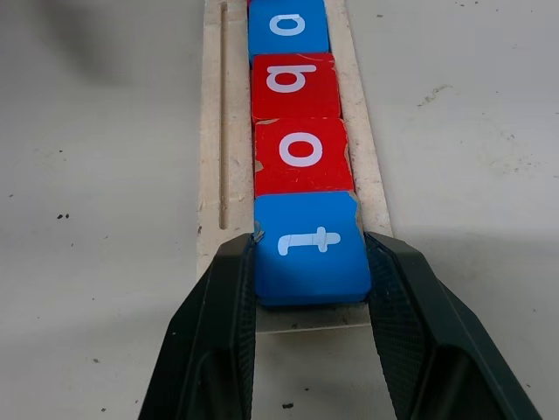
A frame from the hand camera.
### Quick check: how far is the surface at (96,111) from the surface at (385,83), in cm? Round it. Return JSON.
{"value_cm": 12}

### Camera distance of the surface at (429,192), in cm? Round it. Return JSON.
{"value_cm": 12}

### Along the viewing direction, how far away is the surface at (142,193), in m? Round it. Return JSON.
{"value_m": 0.12}

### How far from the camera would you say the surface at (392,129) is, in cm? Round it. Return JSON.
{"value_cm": 13}

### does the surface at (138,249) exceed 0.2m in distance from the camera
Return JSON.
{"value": false}

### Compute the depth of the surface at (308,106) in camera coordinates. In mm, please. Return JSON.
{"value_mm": 116}

